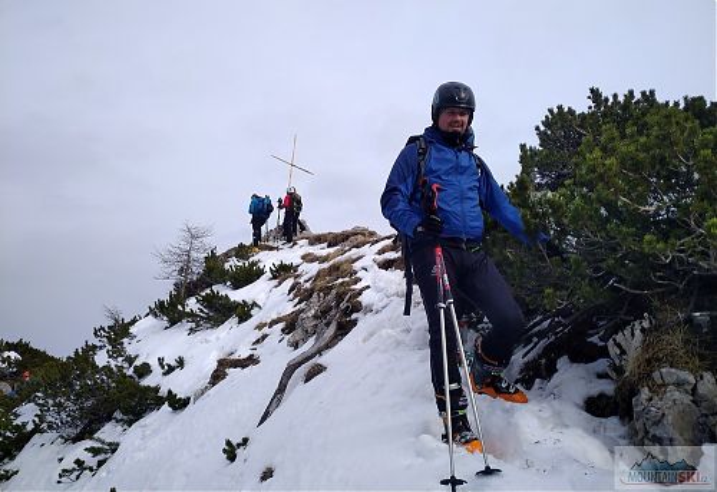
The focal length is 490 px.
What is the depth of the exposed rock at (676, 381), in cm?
348.0
